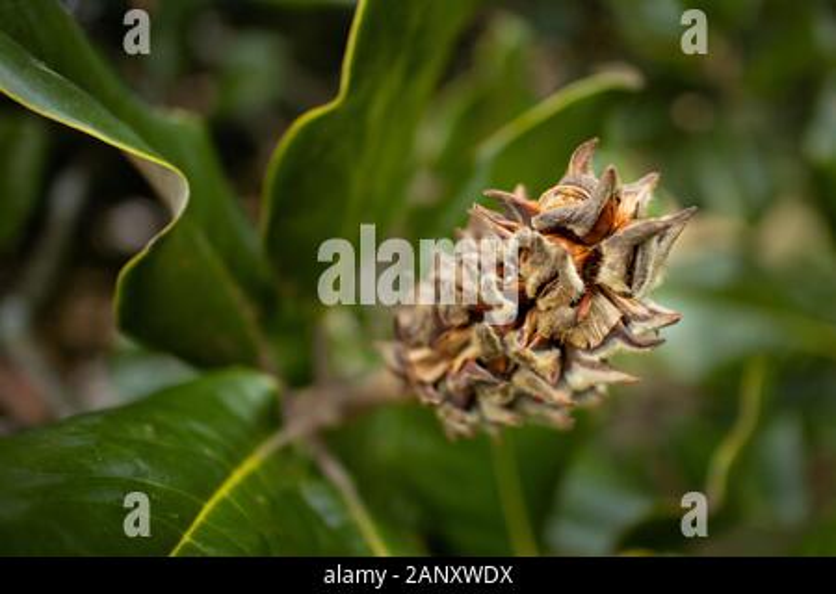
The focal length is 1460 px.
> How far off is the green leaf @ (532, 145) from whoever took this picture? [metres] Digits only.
0.43
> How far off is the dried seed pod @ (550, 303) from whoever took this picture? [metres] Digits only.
0.32
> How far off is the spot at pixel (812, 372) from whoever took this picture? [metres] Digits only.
0.55
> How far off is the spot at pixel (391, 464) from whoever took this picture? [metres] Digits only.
0.47
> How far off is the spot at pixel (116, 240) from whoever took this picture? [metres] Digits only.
0.58
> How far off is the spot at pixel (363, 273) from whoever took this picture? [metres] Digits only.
0.42
